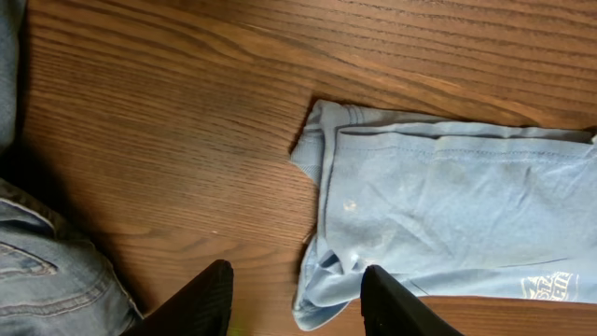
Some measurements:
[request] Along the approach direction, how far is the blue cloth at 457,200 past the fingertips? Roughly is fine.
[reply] 0.13 metres
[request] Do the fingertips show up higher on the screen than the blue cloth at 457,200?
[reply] no
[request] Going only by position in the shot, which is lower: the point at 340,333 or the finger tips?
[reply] the point at 340,333
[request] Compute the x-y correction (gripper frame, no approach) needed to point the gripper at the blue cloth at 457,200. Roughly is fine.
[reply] right by 0.12 metres and down by 0.05 metres
